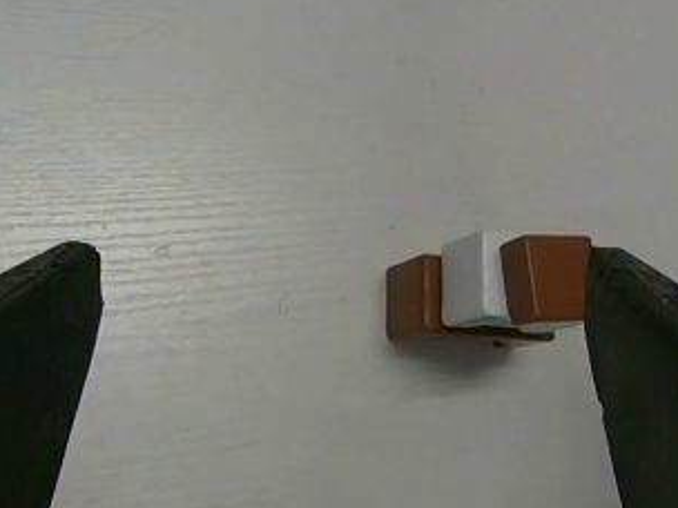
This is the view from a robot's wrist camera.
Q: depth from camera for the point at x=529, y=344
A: Its depth is about 37.0cm.
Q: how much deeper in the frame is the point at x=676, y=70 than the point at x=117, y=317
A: About 13.8cm.
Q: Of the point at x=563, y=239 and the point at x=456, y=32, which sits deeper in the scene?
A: The point at x=456, y=32 is the more distant one.
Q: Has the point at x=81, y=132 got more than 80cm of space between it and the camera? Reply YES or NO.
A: NO.
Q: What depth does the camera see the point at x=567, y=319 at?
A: Somewhere near 29.5cm.
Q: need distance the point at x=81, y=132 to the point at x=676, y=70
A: Best guess: 30.6cm.
